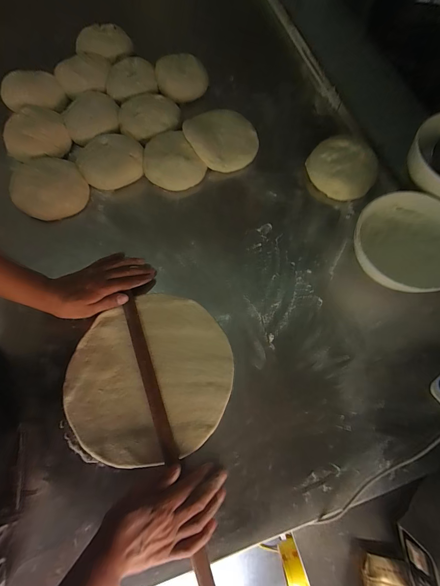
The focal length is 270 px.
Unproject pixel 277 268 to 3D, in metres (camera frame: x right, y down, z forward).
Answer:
(0.108, -0.047, 0.516)

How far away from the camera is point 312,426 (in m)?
0.43

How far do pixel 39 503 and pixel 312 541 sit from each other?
0.40m

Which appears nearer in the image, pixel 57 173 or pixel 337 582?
pixel 337 582

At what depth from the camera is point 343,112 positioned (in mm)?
596

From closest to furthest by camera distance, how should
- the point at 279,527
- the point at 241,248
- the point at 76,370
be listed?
the point at 279,527 < the point at 76,370 < the point at 241,248

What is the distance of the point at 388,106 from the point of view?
0.68 metres

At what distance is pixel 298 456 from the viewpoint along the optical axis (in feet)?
1.36

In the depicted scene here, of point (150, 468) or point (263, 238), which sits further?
point (263, 238)

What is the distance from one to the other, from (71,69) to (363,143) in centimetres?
69.1

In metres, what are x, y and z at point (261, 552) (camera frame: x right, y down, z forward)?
(0.153, 0.968, 1.020)

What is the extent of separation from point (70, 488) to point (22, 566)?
0.11 metres

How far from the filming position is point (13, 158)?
61.0 centimetres

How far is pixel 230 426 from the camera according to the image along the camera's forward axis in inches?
17.01

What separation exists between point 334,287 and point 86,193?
521 millimetres

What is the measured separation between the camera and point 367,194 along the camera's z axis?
544mm

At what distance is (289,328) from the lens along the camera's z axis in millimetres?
471

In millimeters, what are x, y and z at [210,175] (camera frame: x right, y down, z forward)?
(-20, -253, 592)

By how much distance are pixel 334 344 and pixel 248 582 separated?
110.8 cm

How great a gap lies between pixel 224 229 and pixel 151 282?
0.18 m

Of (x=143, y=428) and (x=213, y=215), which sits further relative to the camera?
(x=213, y=215)

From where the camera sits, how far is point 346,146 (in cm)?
54.1

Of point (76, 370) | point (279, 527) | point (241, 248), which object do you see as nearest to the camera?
point (279, 527)
